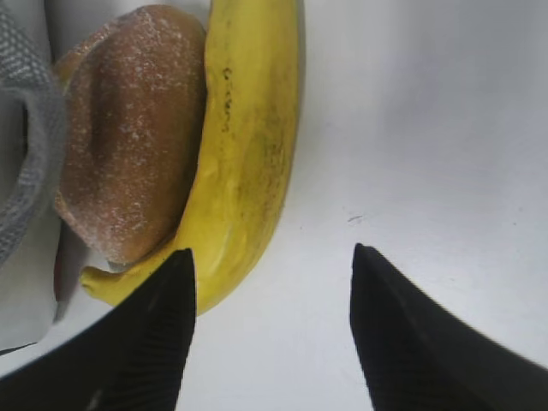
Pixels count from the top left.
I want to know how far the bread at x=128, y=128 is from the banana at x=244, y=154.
A straight line from the bread at x=128, y=128 to the banana at x=244, y=154 would be 43 mm long.
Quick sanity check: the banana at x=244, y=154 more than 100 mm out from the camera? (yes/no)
Yes
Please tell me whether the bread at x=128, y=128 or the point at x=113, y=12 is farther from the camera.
Checking the bread at x=128, y=128 against the point at x=113, y=12, the farther from the camera turns out to be the point at x=113, y=12.
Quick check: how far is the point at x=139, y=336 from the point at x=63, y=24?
Straight-line distance, the point at x=139, y=336 to the point at x=63, y=24: 223 mm.
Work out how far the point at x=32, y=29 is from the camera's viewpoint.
From the lens, the point at x=32, y=29 is about 218 mm away.
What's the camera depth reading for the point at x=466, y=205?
The image puts the point at x=466, y=205 at a depth of 170 mm.
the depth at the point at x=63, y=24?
In this image, the depth of the point at x=63, y=24 is roughly 239 mm.
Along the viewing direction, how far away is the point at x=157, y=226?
Along the camera's viewing axis, the point at x=157, y=226 is 177 mm out.
